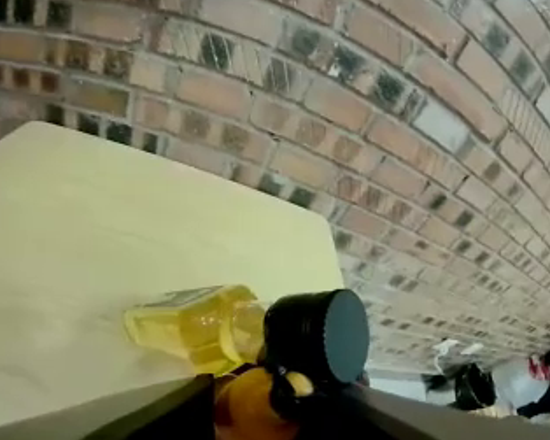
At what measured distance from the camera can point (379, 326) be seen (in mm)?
843

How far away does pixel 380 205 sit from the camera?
53.1 cm

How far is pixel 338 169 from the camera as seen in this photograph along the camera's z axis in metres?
0.48

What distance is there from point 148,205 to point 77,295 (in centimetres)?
16.2

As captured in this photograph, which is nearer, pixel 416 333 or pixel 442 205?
pixel 442 205

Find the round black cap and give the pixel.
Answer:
(319, 333)

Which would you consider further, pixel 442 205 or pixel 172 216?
pixel 442 205

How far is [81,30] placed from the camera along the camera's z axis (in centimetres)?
30.5

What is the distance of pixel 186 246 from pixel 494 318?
1.19 meters

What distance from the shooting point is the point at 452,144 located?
444 mm

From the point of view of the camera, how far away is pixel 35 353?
0.16 m

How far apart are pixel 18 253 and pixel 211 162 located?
329 mm

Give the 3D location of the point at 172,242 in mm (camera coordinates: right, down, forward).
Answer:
(-129, 27, 317)

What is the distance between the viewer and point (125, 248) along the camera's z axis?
27.9cm

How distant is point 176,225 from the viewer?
0.34 m

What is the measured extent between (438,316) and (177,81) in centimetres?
101.1

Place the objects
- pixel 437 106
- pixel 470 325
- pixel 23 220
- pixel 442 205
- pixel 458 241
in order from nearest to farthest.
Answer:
pixel 23 220 < pixel 437 106 < pixel 442 205 < pixel 458 241 < pixel 470 325

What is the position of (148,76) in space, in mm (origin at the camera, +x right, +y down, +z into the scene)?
(-192, -229, 365)
